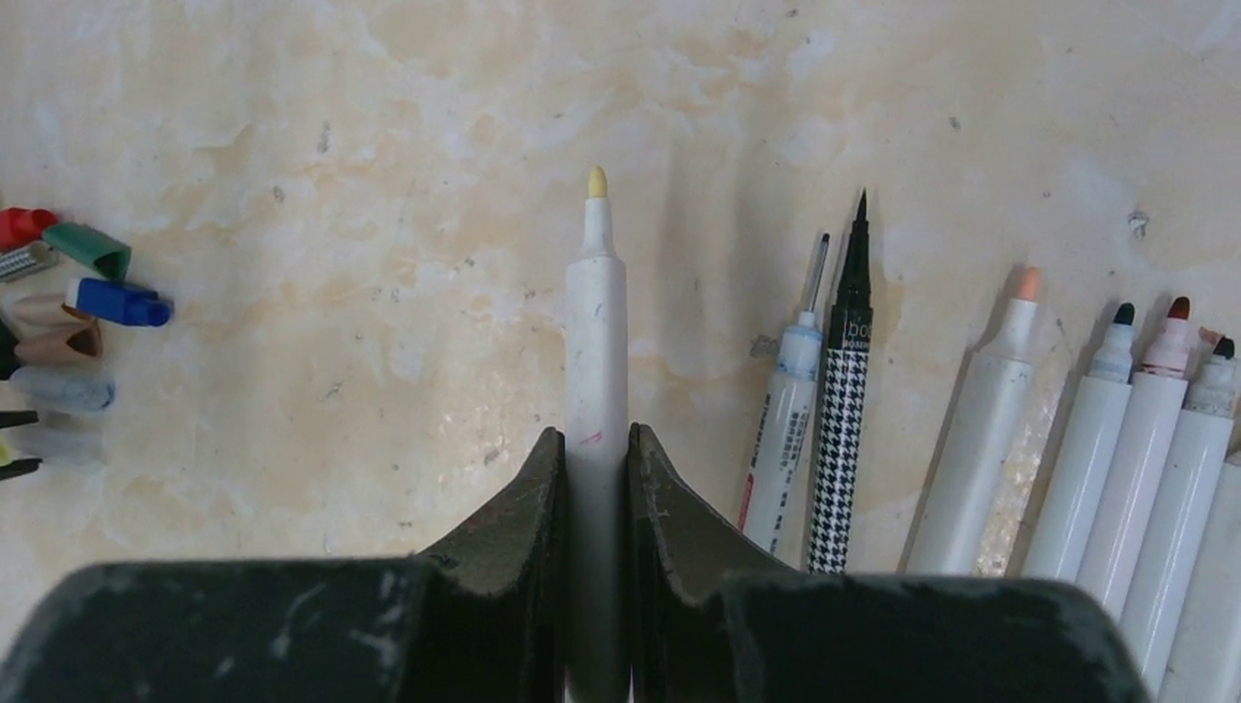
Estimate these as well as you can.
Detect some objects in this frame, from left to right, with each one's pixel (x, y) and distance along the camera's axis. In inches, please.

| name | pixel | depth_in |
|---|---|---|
| red marker cap | [19, 227] | 9.3 |
| green marker cap | [85, 245] | 9.0 |
| blue marker cap | [122, 303] | 8.6 |
| black patterned eyeliner pen | [848, 341] | 5.8 |
| white fineliner pen | [1060, 538] | 5.4 |
| white fineliner pen | [1150, 418] | 5.2 |
| white fineliner pen | [1156, 595] | 5.2 |

